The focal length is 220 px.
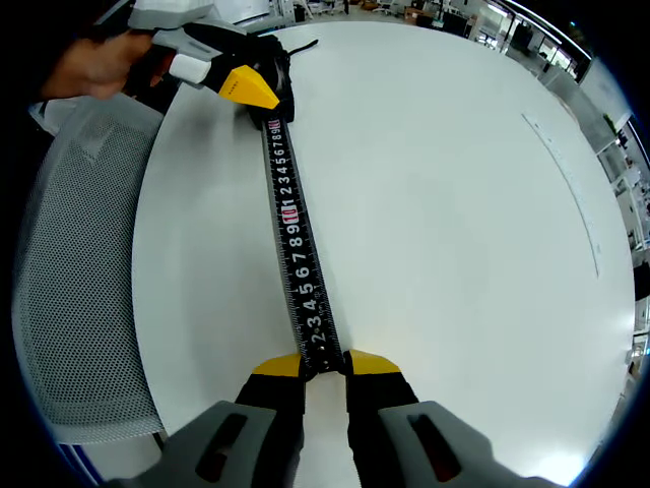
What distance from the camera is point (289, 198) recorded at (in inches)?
5.46

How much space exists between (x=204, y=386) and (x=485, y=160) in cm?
32.7

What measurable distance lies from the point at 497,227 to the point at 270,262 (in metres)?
0.188

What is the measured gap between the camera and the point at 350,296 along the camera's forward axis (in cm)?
13.6

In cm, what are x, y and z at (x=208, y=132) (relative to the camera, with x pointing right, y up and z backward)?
(-13.5, 13.4, -18.8)

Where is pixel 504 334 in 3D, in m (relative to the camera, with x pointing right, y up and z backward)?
(0.141, -0.067, -0.119)

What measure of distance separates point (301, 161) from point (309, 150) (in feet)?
0.042

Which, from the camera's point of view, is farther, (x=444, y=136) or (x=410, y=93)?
(x=410, y=93)

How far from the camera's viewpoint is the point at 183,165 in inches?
6.99

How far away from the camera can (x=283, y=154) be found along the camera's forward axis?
15.0 cm

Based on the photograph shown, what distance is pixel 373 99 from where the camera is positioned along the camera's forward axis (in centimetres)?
18.7

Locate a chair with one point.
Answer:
(87, 286)

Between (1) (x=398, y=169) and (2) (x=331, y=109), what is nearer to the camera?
(1) (x=398, y=169)

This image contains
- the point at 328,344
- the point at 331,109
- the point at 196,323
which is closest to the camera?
the point at 328,344

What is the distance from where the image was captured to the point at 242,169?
0.551ft

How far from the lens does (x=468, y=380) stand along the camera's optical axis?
0.370ft

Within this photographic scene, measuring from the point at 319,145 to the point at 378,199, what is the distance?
0.071 m

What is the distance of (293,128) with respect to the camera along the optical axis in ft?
0.583
